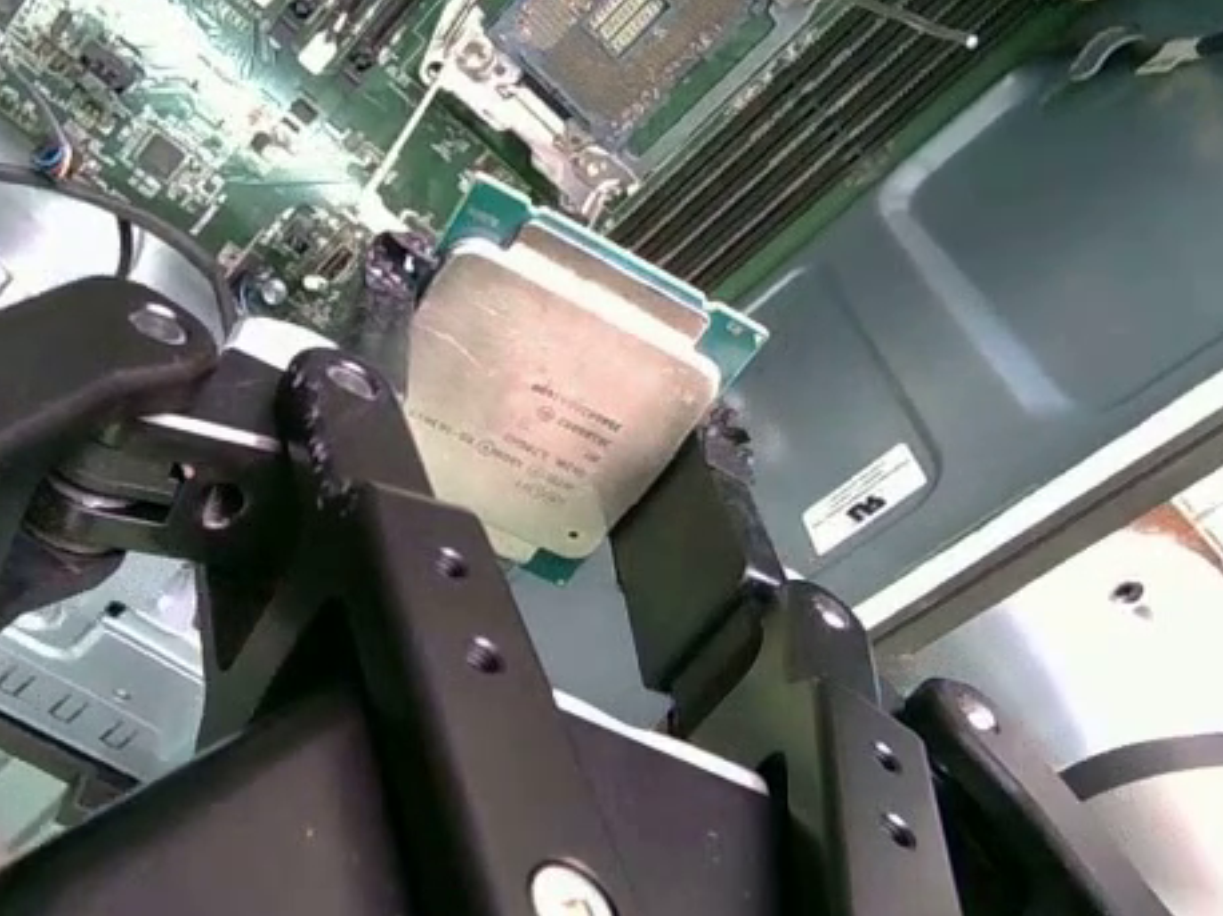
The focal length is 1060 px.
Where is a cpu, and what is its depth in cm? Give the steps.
Pixel: (562, 420)
Endpoints: (412, 317), (671, 461)
Span in the image = sqrt((671 - 412)^2 + (461 - 317)^2) = 296 px
Actual span: about 4.2 cm
Depth = focal length * actual span / span in the image = 1060 * 4.2 / 296 = 15.0 cm
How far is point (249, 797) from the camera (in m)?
0.068
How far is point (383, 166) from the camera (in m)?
0.316
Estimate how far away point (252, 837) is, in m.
0.065
